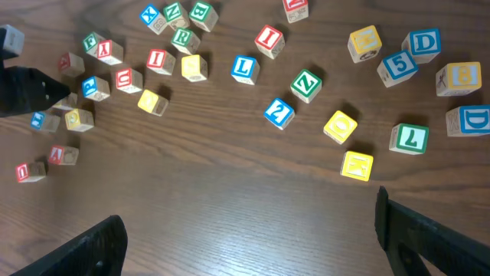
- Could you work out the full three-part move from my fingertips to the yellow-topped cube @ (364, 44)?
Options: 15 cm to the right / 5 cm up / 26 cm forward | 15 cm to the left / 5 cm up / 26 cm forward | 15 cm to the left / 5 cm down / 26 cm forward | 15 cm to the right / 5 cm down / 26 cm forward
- 15 cm to the right / 5 cm up / 26 cm forward
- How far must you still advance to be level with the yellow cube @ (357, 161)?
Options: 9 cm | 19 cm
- 19 cm
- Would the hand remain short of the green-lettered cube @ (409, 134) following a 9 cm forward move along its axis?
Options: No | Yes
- Yes
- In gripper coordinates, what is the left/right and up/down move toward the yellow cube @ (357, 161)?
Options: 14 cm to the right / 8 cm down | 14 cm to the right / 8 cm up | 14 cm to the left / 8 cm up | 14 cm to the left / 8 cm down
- 14 cm to the right / 8 cm down
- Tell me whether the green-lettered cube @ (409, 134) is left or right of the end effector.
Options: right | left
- right
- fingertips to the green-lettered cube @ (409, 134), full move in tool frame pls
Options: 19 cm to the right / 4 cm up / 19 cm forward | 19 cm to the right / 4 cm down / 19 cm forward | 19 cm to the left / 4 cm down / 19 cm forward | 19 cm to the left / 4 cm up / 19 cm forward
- 19 cm to the right / 4 cm down / 19 cm forward
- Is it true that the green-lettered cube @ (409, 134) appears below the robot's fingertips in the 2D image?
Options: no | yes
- no
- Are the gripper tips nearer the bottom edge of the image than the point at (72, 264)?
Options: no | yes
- no
